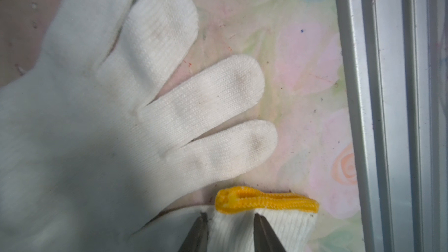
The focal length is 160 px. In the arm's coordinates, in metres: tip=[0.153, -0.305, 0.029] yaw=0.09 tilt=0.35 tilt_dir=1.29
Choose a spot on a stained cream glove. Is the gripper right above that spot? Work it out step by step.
Stained cream glove: at (100, 155)
Spot straight below the gripper: (230, 215)
Gap right in the picture ≈ -0.069 m
Gap up in the picture ≈ 0.036 m
Picture right, in the arm's axes = (cos(yaw), sin(yaw)) = (cos(0.09), sin(0.09)) = (0.996, 0.090)
Picture up, in the arm's axes = (-sin(yaw), cos(yaw)) = (-0.090, 0.996)
Move = gap right × picture right + gap up × picture up = -0.069 × (0.996, 0.090) + 0.036 × (-0.090, 0.996) = (-0.072, 0.030) m
New position = tip + move = (0.153, -0.305) + (-0.072, 0.030) = (0.081, -0.275) m
Length of the move = √((-0.072)² + 0.030²) = 0.078 m
Lined up (within 0.02 m)? 0.078 ≥ 0.02, so no
